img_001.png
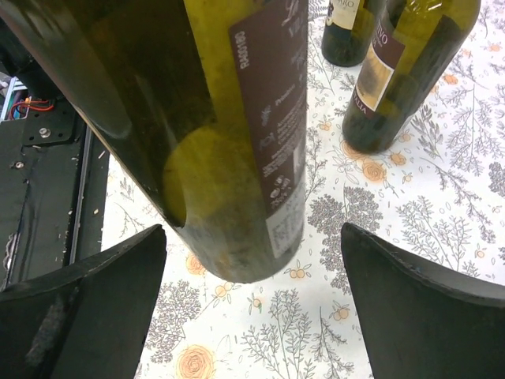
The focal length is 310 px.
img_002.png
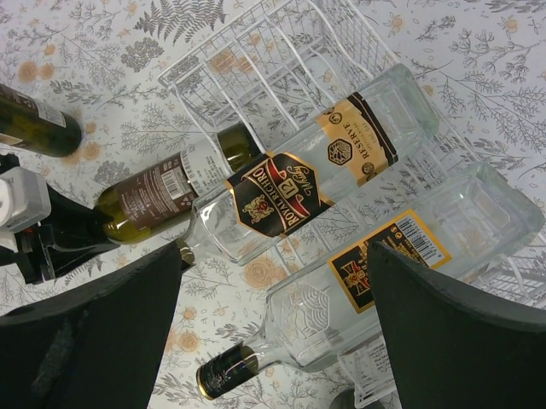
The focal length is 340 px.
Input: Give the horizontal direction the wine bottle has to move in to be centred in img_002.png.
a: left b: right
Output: b
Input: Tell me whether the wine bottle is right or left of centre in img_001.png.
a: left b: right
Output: b
